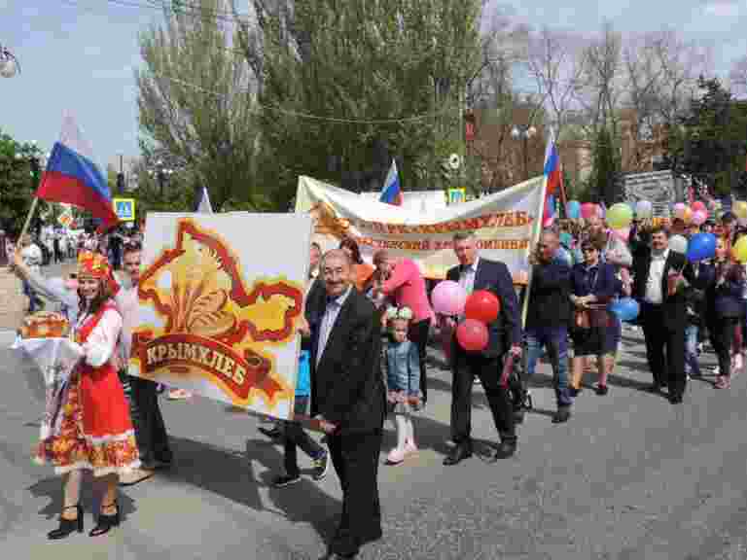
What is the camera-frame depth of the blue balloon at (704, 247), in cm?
732.4
